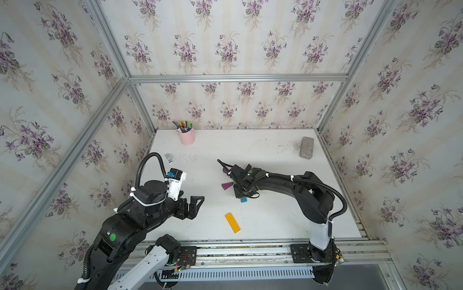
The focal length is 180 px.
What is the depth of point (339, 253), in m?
0.73
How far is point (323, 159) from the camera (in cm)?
108.2
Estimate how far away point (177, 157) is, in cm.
107.3
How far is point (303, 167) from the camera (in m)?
1.05
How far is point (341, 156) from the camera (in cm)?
107.0
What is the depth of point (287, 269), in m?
0.72
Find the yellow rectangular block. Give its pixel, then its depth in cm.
(234, 227), 82.0 cm
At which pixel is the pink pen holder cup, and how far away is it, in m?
(186, 140), 1.129 m
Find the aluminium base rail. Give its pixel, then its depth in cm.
(262, 261), 73.4 cm
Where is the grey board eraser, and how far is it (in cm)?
(307, 145), 110.4 cm
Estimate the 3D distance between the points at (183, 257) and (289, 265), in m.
0.44
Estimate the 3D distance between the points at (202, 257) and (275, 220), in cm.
36.3
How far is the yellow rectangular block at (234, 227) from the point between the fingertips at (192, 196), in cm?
31.5
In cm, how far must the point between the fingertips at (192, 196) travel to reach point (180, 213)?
10.4
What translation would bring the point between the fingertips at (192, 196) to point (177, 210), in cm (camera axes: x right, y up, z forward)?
-2.4, -1.4, -10.1
